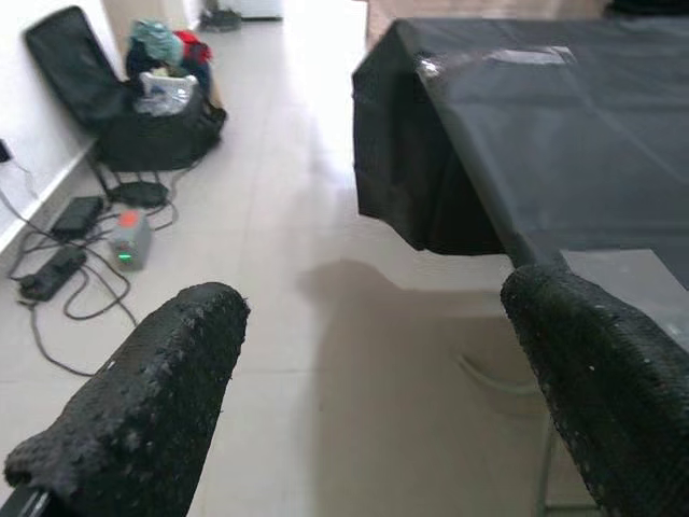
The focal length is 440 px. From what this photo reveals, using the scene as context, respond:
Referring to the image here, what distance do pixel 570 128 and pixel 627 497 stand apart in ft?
1.229

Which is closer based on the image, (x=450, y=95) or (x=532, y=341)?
(x=532, y=341)

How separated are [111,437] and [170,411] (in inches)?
0.42

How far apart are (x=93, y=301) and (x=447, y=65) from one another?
1.024m

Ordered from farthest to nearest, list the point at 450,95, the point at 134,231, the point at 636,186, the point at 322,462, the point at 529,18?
1. the point at 134,231
2. the point at 322,462
3. the point at 529,18
4. the point at 450,95
5. the point at 636,186

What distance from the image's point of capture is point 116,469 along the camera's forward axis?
5.5 cm

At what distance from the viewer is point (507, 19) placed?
639 millimetres

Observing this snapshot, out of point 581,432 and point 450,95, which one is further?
point 450,95

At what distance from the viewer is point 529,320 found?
9.1 centimetres

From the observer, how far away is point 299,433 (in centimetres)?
85.2

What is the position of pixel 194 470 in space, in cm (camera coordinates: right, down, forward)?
(-2.5, 3.5, 7.2)

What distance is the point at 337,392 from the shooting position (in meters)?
0.919

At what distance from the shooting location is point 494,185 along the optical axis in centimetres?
32.5

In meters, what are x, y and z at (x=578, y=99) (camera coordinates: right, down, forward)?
(0.219, -0.148, 0.411)

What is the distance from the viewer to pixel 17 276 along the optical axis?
1.158m

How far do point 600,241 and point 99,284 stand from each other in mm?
1189

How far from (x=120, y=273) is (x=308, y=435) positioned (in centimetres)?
69.7

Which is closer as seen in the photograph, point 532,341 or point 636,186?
point 532,341

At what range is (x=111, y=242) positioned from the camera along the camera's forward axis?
1.130m

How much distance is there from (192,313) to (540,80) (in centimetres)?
46.2

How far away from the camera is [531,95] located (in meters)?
0.413

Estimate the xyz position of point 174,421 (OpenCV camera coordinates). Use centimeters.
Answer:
(-2.6, 2.5, 6.6)

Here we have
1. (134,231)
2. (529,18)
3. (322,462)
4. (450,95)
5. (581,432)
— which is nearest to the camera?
(581,432)
